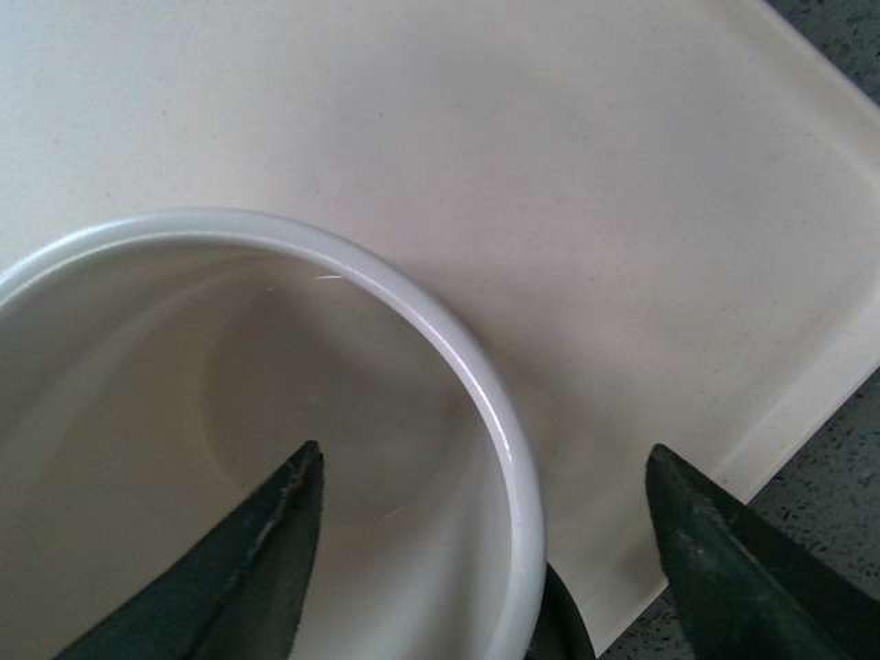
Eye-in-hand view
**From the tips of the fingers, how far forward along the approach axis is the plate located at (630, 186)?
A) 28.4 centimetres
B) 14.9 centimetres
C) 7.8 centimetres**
C)

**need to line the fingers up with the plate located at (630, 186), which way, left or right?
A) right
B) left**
A)

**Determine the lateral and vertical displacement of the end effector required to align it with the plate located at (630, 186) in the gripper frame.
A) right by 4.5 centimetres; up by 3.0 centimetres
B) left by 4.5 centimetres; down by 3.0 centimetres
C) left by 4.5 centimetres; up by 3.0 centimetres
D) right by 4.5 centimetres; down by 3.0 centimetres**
A)

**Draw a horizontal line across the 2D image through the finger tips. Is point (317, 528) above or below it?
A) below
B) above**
A)

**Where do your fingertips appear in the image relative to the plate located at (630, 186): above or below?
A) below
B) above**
A)

